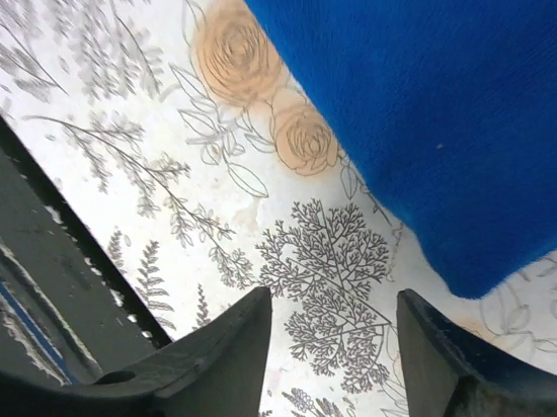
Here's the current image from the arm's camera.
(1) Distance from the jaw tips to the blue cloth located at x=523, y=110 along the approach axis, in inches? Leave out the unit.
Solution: 1.5
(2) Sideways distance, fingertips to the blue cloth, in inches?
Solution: 2.3 right
